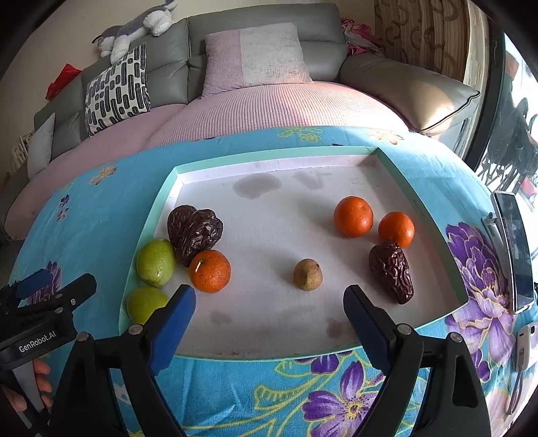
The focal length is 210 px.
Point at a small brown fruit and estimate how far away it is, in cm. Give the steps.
Pixel: (307, 272)
Opposite edges: (307, 258), (307, 290)
Apparent size = 290 - 258 = 32 px
Real size ≈ 2.5 cm
Distance = focal length * real size / apparent size = 210 * 2.5 / 32 = 16.4 cm
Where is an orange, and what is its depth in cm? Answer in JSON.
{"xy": [353, 214], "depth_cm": 17.2}
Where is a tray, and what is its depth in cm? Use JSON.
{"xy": [275, 201], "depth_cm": 23.3}
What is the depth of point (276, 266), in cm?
18.1
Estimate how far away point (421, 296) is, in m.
0.143
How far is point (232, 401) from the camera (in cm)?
11.1
